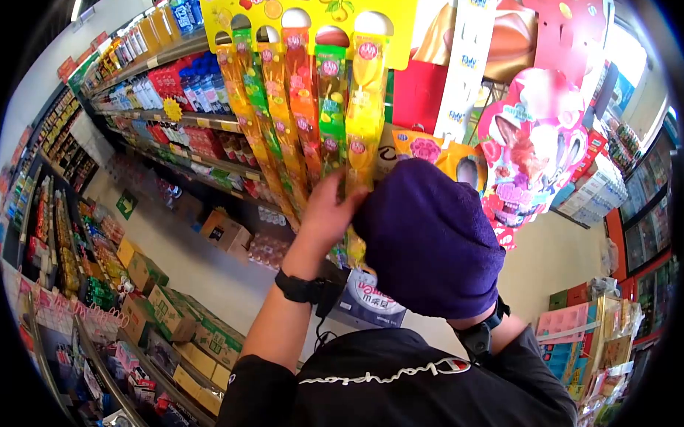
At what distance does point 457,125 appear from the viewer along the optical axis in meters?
0.242

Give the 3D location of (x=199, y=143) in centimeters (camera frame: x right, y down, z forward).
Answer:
(-68.6, -32.5, 89.4)

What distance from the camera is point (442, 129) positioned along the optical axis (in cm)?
25.8

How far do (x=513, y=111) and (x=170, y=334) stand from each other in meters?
1.672

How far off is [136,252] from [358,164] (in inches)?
81.09

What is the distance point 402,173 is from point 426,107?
12.3cm

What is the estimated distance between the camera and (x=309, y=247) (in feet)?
1.016

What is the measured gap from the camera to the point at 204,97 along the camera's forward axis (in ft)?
1.848

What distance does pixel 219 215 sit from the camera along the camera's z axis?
136.0 cm

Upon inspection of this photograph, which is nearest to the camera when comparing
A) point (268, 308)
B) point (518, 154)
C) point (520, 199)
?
point (518, 154)

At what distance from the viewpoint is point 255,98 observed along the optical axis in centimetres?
31.7

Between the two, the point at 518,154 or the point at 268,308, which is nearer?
the point at 518,154

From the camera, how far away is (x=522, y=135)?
0.187 m

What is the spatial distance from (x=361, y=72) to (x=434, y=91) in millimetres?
104

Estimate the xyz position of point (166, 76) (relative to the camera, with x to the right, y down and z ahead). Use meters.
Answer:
(-0.671, -0.509, 0.541)

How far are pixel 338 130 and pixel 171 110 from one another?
0.888 metres

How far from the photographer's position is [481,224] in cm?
17.5

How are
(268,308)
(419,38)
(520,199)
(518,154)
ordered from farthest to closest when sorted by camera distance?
(268,308) → (520,199) → (518,154) → (419,38)

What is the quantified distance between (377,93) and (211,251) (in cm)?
150.6

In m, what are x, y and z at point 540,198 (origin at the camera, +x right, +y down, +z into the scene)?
(0.284, -0.017, 0.230)

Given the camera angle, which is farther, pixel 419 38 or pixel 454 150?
pixel 454 150

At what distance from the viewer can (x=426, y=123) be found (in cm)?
29.0

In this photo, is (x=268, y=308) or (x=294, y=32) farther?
(x=268, y=308)
